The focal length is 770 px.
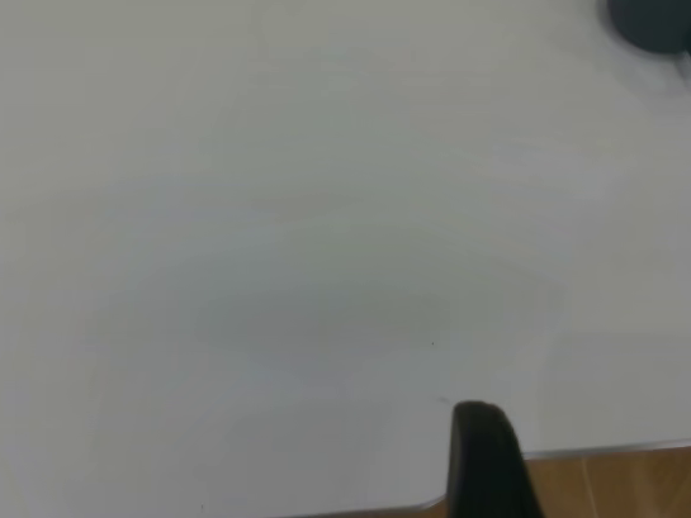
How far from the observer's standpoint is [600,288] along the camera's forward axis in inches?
18.73

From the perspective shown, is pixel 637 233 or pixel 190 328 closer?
pixel 190 328

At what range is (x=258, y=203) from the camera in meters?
0.50

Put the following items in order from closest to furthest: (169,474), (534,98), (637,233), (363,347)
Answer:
(169,474)
(363,347)
(637,233)
(534,98)

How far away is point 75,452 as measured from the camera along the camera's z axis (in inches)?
16.76

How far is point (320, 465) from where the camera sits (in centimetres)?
42.4

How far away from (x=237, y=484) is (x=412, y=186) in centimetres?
21.7

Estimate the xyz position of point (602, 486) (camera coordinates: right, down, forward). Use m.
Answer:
(0.430, 0.383, 1.306)

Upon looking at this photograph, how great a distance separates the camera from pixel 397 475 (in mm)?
423

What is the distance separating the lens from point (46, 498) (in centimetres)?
41.4

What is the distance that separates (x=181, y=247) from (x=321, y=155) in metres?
0.11

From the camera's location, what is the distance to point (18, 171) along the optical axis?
1.671ft

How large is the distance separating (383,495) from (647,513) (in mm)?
1035

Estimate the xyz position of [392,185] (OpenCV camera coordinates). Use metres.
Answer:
(0.031, -0.048, 0.508)

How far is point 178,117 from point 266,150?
0.07 metres

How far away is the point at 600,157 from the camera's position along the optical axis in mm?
520

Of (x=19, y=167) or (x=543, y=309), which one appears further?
(x=19, y=167)

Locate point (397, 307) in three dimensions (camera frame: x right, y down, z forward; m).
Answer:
(0.031, 0.029, 0.468)

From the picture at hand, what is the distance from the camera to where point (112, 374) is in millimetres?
447

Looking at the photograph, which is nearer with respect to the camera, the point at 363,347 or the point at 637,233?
the point at 363,347

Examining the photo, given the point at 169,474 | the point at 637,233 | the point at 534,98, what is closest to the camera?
the point at 169,474

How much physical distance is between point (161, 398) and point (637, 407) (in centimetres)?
26.9

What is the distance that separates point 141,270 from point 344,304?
0.13 metres
